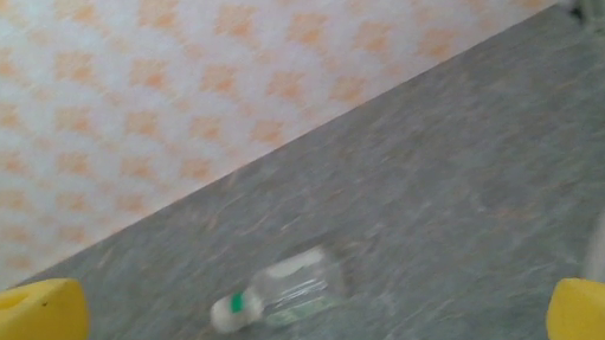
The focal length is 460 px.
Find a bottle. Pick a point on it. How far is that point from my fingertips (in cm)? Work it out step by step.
Where the fingertips would meet: pixel (318, 300), depth ≈ 9.3 cm
Bottle: pixel (304, 284), depth ≈ 50.3 cm
Forward = object depth − fingertip depth = 50.3 − 9.3 = 41.0 cm
Right of the fingertips ≈ -1.3 cm
Down from the fingertips ≈ 13.7 cm
Distance = √(forward² + right² + down²) = √(41.0² + (-1.3)² + 13.7²) = 43.2 cm
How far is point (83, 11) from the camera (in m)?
0.558
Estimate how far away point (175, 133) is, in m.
0.706
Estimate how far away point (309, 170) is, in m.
0.682
